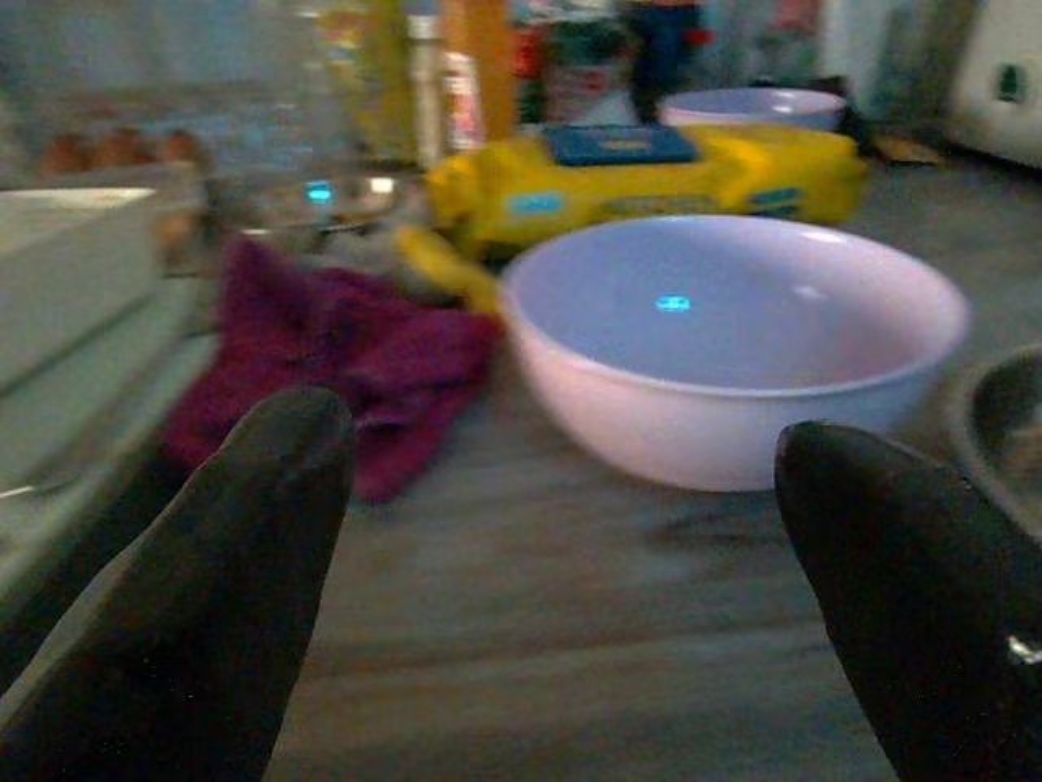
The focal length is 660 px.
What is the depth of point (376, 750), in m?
0.149
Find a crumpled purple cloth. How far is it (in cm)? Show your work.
Position in the image: (328, 367)
Endpoints: (217, 353), (451, 423)
Size in pixels = √((451 − 217)² + (423 − 353)²) = 244 px
Actual size ≈ 9.3 cm
Depth = focal length × actual size / size in pixels = 660 × 9.3 / 244 = 25.2 cm
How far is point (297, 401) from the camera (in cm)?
9.0
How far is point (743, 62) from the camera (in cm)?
59.1
